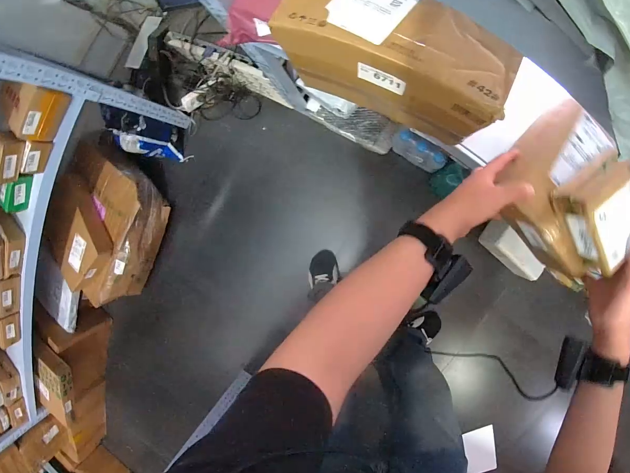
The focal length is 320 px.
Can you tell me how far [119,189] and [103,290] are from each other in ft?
1.298

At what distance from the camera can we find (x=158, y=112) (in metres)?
0.948

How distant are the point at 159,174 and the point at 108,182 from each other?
0.222m

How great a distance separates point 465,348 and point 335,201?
752 millimetres

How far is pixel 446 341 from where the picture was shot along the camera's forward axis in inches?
41.76

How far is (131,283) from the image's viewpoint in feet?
3.596

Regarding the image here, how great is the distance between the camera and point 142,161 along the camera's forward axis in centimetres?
111.8

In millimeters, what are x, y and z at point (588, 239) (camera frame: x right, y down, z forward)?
(314, -4, 275)

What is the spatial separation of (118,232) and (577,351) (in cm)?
127.0

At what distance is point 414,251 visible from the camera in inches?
12.94

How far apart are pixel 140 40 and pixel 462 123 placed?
1054 mm

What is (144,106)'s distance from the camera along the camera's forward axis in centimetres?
88.5

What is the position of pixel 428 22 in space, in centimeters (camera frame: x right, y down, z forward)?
(11.1, -23.2, 27.1)

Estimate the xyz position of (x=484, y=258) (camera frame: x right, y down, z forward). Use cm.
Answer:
(55.0, 6.6, 94.2)

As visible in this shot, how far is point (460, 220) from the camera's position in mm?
344

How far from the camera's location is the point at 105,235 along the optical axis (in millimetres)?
1021

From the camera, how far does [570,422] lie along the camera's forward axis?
0.847 feet
